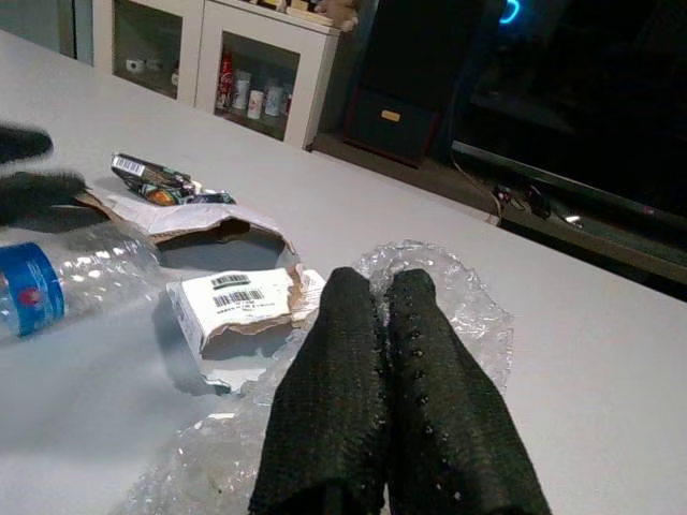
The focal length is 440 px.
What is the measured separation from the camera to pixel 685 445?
0.309 meters

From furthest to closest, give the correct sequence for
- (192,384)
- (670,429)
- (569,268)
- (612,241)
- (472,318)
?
(612,241) > (569,268) > (670,429) > (192,384) > (472,318)

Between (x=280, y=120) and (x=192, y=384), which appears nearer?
(x=192, y=384)

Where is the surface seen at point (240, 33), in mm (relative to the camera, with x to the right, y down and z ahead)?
(-266, -575, 1138)

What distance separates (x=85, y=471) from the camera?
0.626 feet

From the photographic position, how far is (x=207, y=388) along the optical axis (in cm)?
24.3

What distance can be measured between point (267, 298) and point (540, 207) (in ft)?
3.308

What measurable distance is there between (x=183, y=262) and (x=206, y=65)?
102.9cm

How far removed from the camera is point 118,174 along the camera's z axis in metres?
0.425

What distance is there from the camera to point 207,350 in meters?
0.249

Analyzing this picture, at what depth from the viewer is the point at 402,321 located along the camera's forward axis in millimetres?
77

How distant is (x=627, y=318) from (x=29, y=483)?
0.529 metres

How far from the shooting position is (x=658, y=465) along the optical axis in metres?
0.285

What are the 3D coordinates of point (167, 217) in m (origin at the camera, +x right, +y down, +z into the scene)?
(-0.149, -0.030, 0.371)

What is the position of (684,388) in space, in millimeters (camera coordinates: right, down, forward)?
(297, 118, 375)

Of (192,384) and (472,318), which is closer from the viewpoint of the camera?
(472,318)

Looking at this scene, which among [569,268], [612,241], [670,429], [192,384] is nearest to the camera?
[192,384]

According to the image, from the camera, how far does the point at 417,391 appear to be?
0.204 ft

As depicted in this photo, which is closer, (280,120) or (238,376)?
(238,376)

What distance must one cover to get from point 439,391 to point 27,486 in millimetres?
203

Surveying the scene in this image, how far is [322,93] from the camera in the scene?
3.862ft

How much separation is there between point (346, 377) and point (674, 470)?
1.105ft

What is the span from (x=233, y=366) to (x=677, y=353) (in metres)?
0.436
